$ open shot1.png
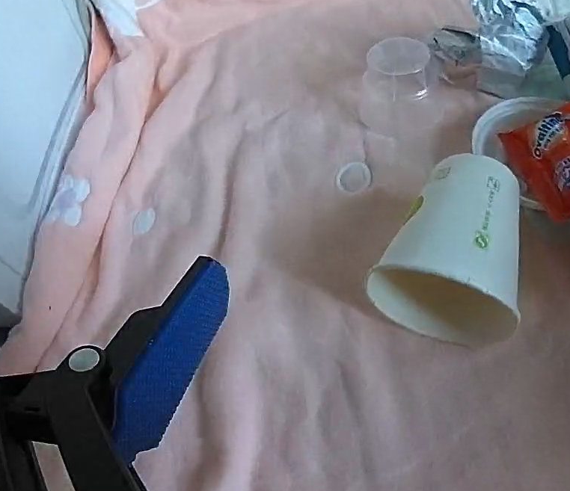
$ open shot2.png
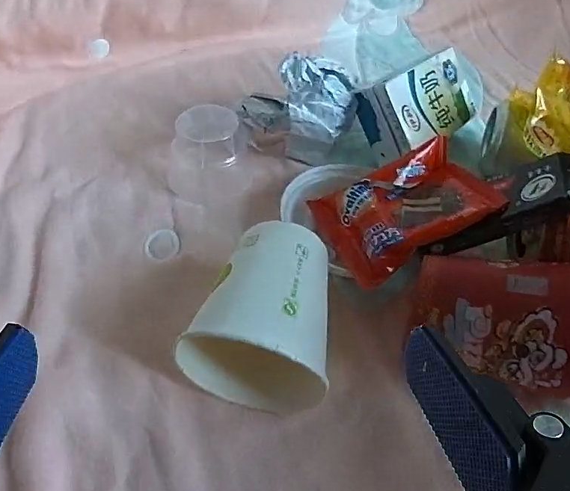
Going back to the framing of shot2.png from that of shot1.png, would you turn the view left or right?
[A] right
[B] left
[A]

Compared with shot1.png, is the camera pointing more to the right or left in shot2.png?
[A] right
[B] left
[A]

